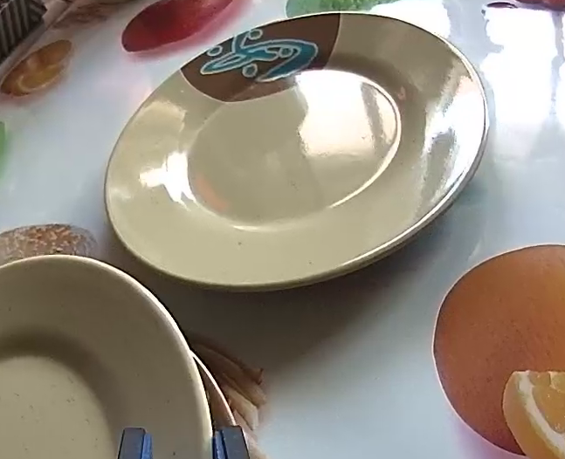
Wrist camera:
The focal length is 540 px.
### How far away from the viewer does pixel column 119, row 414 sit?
Approximately 137 millimeters

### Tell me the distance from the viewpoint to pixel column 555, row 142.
Approximately 179 millimeters

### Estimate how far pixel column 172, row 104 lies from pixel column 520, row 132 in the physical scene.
Approximately 148 millimeters

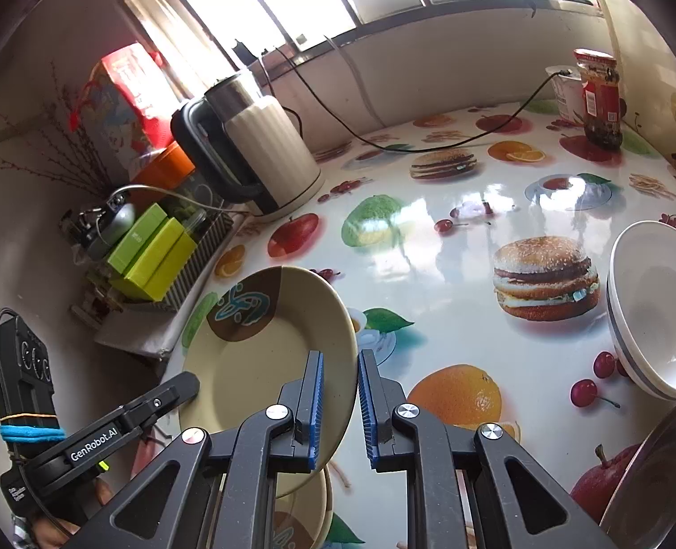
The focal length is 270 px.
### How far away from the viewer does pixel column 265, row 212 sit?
Approximately 423 millimeters

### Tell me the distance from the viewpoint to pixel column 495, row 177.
Approximately 266 millimeters

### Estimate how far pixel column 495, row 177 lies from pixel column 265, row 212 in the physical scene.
Approximately 338 millimeters

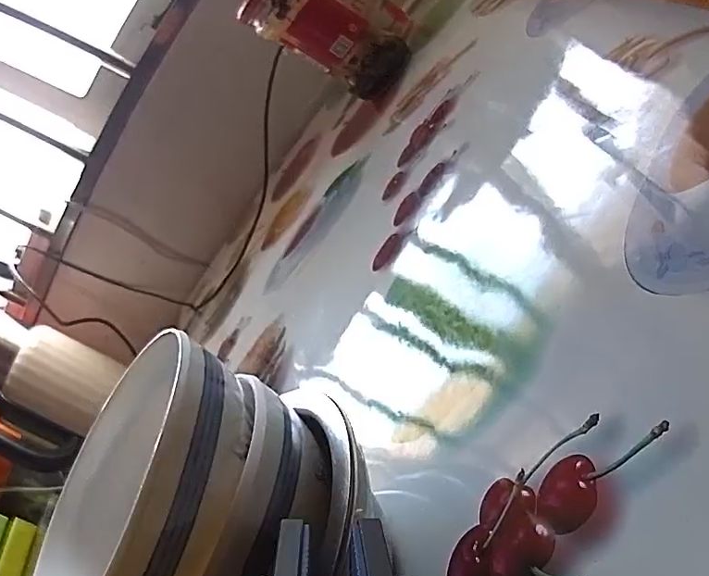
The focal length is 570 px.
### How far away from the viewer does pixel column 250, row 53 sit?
Approximately 654 millimeters

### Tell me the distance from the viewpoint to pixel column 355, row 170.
Approximately 402 millimeters

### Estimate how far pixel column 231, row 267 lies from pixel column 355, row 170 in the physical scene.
Approximately 273 millimeters

